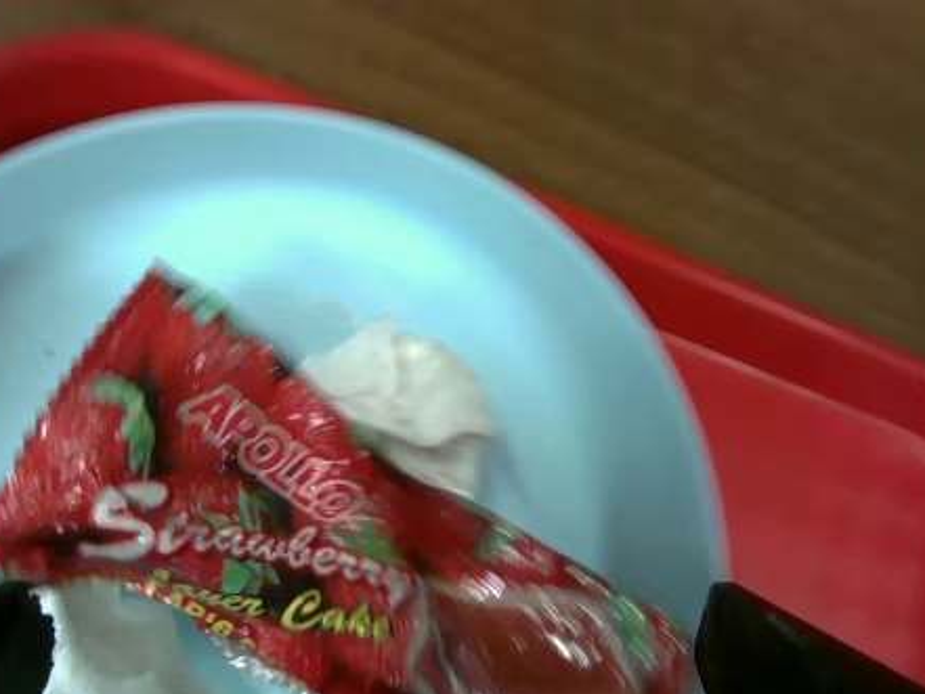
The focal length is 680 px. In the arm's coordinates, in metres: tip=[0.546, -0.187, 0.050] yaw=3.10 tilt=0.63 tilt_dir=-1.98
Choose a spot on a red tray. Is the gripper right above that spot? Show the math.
Red tray: at (879, 462)
Going straight down, the gripper lands at: (345, 601)
Error right in the image ~ 0.156 m
Error up in the image ~ 0.025 m
Image right, in the arm's axes = (cos(yaw), sin(yaw)) = (cos(3.10), sin(3.10)) = (-0.999, 0.042)
Image up, in the arm's axes = (-sin(yaw), cos(yaw)) = (-0.042, -0.999)
Move = error right * image right + error up * image up = 0.156 * (-0.999, 0.042) + 0.025 * (-0.042, -0.999) = (-0.157, -0.018) m
Target = tip + move = (0.546, -0.187) + (-0.157, -0.018) = (0.389, -0.205) m
Length of the move = sqrt((-0.157)**2 + (-0.018)**2) = 0.158 m
Lined up (within 0.02 m)? 0.158 >= 0.02, so no
